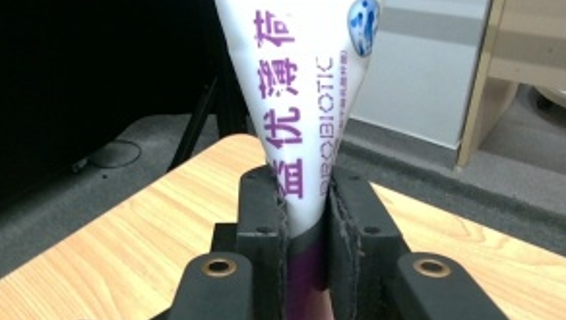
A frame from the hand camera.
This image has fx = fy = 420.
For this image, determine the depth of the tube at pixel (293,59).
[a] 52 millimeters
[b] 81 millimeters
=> [b] 81 millimeters
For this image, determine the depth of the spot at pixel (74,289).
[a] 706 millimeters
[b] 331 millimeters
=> [b] 331 millimeters
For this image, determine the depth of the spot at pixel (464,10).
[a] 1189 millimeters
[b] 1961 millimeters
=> [a] 1189 millimeters
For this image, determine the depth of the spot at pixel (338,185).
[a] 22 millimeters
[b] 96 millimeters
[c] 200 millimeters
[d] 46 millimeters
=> [b] 96 millimeters
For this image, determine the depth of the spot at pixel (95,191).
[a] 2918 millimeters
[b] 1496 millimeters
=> [b] 1496 millimeters
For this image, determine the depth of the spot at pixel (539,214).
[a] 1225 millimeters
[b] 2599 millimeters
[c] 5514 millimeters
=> [a] 1225 millimeters
